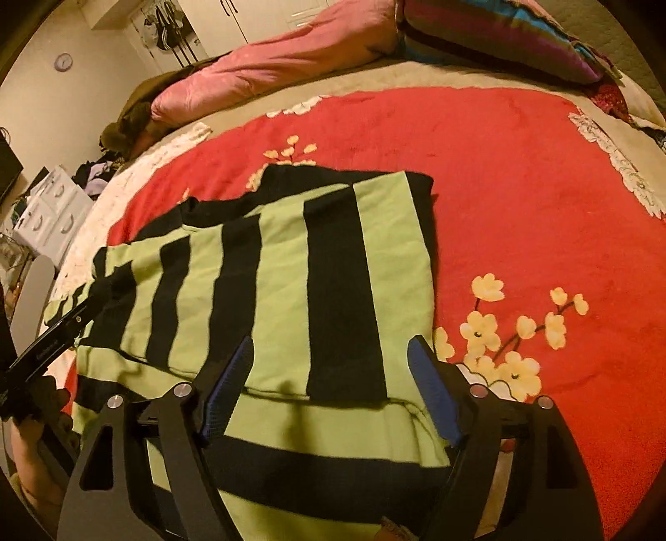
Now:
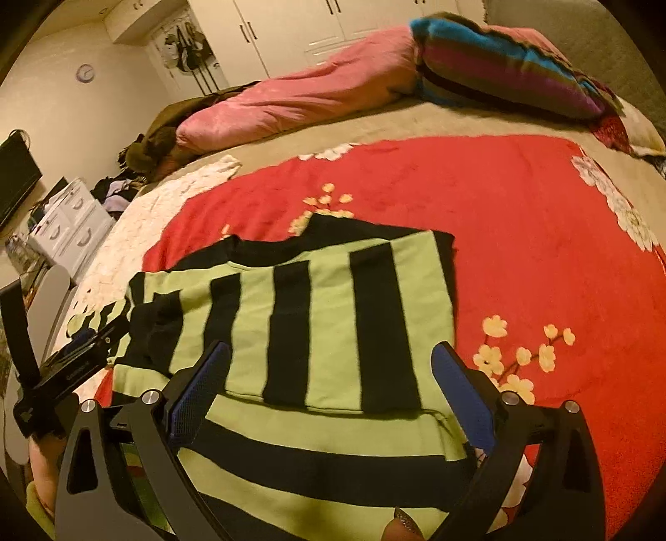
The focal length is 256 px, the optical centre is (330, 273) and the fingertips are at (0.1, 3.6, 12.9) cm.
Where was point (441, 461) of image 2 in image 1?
[414, 467]
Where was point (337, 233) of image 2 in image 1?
[295, 182]
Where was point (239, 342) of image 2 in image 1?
[183, 312]
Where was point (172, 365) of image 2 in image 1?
[124, 342]
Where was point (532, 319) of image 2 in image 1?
[535, 281]
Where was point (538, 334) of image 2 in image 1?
[544, 299]
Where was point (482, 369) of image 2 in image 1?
[470, 345]
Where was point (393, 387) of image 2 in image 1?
[352, 366]
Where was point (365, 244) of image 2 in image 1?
[324, 191]
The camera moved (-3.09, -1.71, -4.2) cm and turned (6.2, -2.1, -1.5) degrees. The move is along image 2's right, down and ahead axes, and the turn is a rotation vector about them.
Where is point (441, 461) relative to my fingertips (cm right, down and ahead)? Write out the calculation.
Match in image 1: (414, 467)
Lens distortion: too large to triangulate
Depth ≈ 12.1 cm
Right of the camera ≈ 7.1 cm
Down from the camera ≈ 12.2 cm
Offset = (right, down, depth) - fingertips = (7.1, 12.2, 12.1) - (0.1, 3.6, 12.9) = (7.0, 8.6, -0.8) cm
If I closed now, would that point be between the fingertips? no
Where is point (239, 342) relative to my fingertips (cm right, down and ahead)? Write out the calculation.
Match in image 1: (183, 312)
Lens distortion: too large to triangulate
Depth ≈ 24.0 cm
Right of the camera ≈ -9.2 cm
Down from the camera ≈ 7.0 cm
Offset = (right, down, depth) - fingertips = (-9.2, 7.0, 24.0) - (0.1, 3.6, 12.9) = (-9.3, 3.4, 11.1) cm
If I closed now, would that point be between the fingertips? no
